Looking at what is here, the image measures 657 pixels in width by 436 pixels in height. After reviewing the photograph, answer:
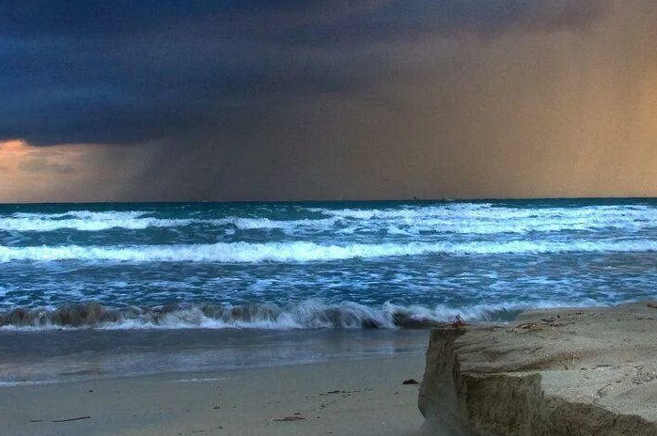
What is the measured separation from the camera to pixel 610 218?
1337 inches

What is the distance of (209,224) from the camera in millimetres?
29851

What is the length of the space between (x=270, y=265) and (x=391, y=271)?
3.01 m

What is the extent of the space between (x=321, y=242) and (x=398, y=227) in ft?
21.0

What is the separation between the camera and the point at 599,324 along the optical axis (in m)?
4.75

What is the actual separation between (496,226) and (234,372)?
2291 centimetres

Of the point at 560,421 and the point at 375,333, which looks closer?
the point at 560,421

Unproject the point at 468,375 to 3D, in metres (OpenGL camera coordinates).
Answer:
(0.65, -0.73, -4.04)

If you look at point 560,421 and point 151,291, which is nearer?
point 560,421

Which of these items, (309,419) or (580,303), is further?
(580,303)

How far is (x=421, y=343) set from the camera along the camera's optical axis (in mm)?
9179

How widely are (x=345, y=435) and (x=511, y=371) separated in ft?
4.20

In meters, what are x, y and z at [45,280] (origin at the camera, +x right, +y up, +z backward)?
(-5.09, -1.12, -14.61)

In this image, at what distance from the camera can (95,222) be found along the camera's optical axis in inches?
1249

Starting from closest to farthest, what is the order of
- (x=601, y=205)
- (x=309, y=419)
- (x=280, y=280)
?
1. (x=309, y=419)
2. (x=280, y=280)
3. (x=601, y=205)

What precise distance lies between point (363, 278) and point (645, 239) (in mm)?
12284

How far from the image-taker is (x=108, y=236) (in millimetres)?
25240

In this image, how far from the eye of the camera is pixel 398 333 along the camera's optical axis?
1017cm

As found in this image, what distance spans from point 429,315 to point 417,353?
263 centimetres

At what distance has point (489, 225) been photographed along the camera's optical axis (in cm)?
2979

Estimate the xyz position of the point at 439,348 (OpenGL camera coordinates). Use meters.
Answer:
(0.59, -0.70, -4.63)

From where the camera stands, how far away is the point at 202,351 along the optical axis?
8.71 m

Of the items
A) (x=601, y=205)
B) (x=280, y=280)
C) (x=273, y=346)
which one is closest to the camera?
(x=273, y=346)
